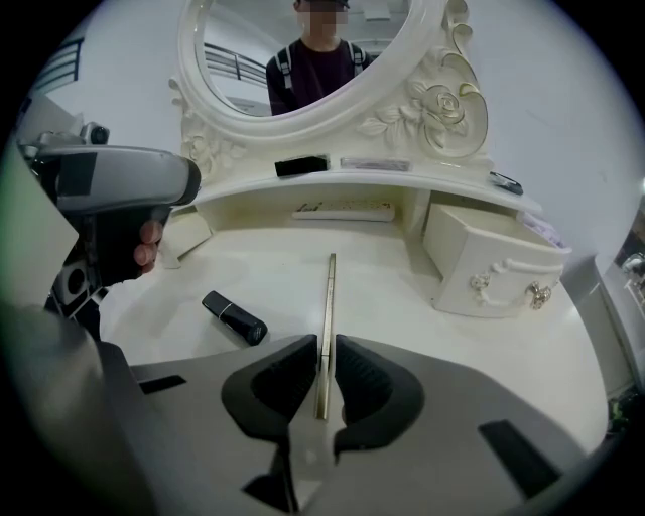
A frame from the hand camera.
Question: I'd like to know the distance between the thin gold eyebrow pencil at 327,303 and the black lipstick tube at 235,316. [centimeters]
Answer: 8.3 centimeters.

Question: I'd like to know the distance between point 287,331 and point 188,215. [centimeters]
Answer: 33.2 centimeters.

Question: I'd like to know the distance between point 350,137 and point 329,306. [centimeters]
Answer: 26.2 centimeters.

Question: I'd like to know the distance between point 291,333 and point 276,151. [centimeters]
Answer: 31.0 centimeters.

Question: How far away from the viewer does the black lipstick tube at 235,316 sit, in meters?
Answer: 0.116 meters.

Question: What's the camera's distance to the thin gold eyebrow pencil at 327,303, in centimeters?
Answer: 13.9 centimeters.

